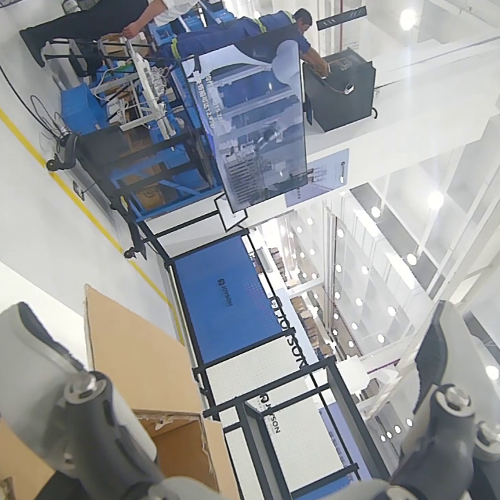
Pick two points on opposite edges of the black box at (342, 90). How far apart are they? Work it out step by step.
Real size ≈ 71.0 cm
Endpoints: (330, 55), (353, 121)
Apparent size = √((353 - 330)² + (121 - 55)²) = 70 px
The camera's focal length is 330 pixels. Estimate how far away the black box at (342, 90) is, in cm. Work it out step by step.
Distance = focal length × real size / apparent size = 330 × 71.0 / 70 = 334.7 cm
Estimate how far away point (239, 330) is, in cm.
365.3
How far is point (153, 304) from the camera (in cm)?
319.0
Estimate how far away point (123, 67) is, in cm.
325.9
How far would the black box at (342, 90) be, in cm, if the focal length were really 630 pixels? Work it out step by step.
Distance = focal length × real size / apparent size = 630 × 71.0 / 70 = 639.0 cm
